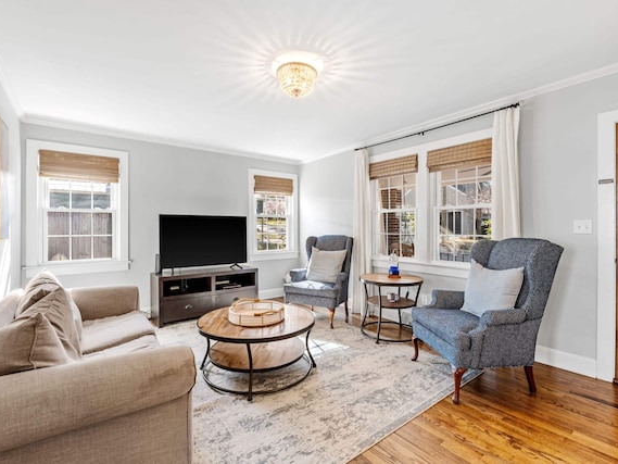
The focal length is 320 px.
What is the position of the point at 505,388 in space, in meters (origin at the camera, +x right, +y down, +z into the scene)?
(1.50, 1.19, 2.43)

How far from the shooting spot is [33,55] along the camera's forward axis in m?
2.32

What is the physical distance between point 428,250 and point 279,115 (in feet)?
7.58

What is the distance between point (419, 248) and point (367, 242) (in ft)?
2.42

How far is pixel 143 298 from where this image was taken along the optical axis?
429 centimetres

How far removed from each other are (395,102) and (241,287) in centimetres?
311

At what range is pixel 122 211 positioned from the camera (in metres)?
4.12

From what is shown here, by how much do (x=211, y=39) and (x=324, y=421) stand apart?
2577 millimetres

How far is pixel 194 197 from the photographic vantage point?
15.5 ft

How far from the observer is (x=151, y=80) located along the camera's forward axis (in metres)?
2.69

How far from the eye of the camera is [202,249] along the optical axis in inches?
176

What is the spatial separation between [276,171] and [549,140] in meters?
3.82

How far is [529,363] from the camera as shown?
7.62ft

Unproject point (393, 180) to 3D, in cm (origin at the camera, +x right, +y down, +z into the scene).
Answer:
(114, -68, 426)

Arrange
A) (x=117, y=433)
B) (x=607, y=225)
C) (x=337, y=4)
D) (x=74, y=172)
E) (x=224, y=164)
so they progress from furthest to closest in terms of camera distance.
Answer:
(x=224, y=164) → (x=74, y=172) → (x=607, y=225) → (x=337, y=4) → (x=117, y=433)

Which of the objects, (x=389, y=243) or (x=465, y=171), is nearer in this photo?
(x=465, y=171)

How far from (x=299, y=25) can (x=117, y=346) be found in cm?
236

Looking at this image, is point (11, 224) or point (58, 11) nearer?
point (58, 11)

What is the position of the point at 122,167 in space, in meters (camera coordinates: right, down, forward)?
(-2.43, -0.83, 4.12)

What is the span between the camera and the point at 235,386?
2435 millimetres

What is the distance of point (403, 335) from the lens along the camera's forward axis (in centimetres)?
357

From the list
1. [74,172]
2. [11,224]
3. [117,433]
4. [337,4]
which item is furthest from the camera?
[74,172]

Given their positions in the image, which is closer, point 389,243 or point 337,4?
point 337,4
